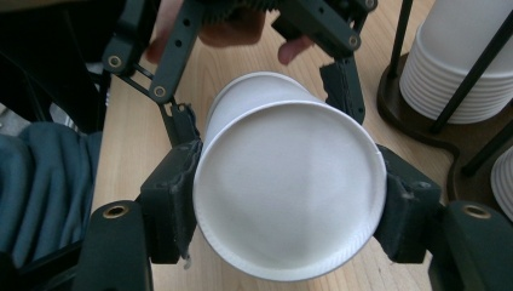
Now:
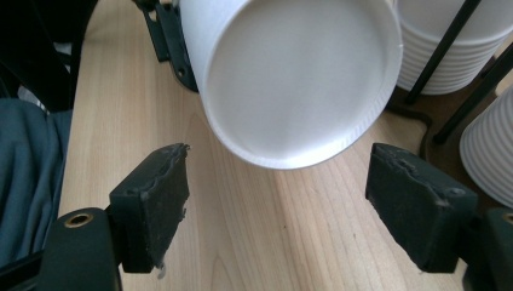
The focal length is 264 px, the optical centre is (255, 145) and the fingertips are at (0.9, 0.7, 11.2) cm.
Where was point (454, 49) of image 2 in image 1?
[481, 81]
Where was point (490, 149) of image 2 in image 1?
out of view
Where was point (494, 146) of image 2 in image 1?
out of view
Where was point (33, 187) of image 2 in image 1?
[66, 211]
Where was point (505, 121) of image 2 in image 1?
out of view
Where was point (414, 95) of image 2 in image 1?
[439, 125]
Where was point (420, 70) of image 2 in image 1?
[446, 101]
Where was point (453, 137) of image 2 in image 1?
[483, 170]
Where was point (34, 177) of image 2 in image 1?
[67, 202]
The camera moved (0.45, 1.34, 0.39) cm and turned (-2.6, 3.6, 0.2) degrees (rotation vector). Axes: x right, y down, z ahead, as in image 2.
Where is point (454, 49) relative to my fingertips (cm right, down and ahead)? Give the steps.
In image 1: (481, 81)
Lens distortion: small
With the camera's turn undone = (481, 81) rotated by (2.6, -3.6, -0.2) degrees = (456, 71)
Shift in y = 71 − 49 = 22 px
Pixels from centre = 71 − 145 = -74 px
Depth = (focal length × move down − pixels from centre × move ahead) / shift = (264 × 1.34 − (-74) × 0.39) / 22 = (353.76 − (-28.86)) / 22 = 382.62 / 22 = 17.4 cm
Right of the camera = (x − centre x) × depth / focal length = (454 − 255) × 17.4 / 264 = 13.1 cm
Down from the camera = (y − centre y) × depth / focal length = (49 − 145) × 17.4 / 264 = -6.3 cm
Offset = (right, down, depth) − fingertips = (13.1, -6.3, 17.4) − (0.9, 0.7, 11.2) = (12.2, -7.0, 6.2) cm
Is that point where the fingertips would close? no
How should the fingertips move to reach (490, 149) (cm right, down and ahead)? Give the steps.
In image 1: out of view, so can't triangulate
Estimated depth ≈ 15.3 cm
Right of the camera ≈ 13.8 cm
Down from the camera ≈ 0.3 cm
Offset = (right, down, depth) − fingertips = (13.8, 0.3, 15.3) − (0.9, 0.7, 11.2) = (12.9, -0.4, 4.1) cm
Is that point where the fingertips would close? no
